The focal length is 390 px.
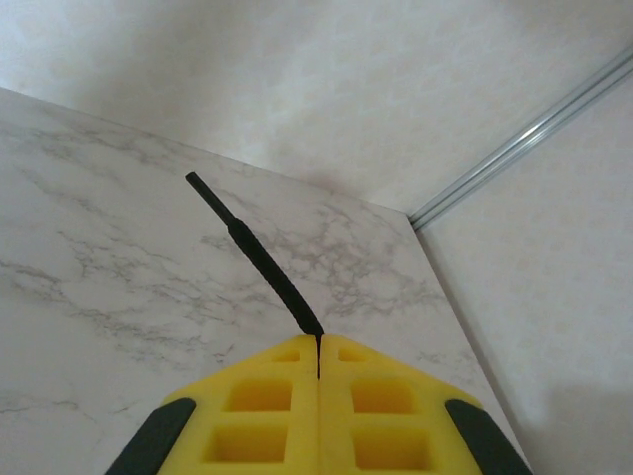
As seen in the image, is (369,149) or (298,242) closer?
(298,242)

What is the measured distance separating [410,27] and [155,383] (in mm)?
514

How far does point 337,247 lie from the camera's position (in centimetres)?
67.2

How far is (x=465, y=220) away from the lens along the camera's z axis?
0.888 metres

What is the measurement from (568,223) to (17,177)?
2.780 feet

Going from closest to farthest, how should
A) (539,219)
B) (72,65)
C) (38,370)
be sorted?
(38,370), (72,65), (539,219)

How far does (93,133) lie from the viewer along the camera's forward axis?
0.471 meters

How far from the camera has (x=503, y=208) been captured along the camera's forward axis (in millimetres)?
828

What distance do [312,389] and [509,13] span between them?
2.079 feet

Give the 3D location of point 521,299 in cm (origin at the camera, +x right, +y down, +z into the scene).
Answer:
(40.9, 12.4, 77.8)

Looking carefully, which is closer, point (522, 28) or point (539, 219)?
point (522, 28)

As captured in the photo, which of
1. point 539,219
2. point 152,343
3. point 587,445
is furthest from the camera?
point 539,219

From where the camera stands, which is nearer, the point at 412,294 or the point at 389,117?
the point at 389,117

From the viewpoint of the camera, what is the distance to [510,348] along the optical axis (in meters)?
0.779

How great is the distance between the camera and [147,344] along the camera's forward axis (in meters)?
0.370

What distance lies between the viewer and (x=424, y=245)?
955 millimetres

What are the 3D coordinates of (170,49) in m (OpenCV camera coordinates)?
(-0.168, -0.216, 0.445)

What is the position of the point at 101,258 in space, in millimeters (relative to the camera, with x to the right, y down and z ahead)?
(-215, 21, 389)

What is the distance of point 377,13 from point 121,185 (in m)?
0.374

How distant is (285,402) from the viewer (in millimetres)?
73

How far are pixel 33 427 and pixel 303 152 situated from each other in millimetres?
503

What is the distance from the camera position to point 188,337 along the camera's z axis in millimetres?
402

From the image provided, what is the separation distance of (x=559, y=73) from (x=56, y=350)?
820mm
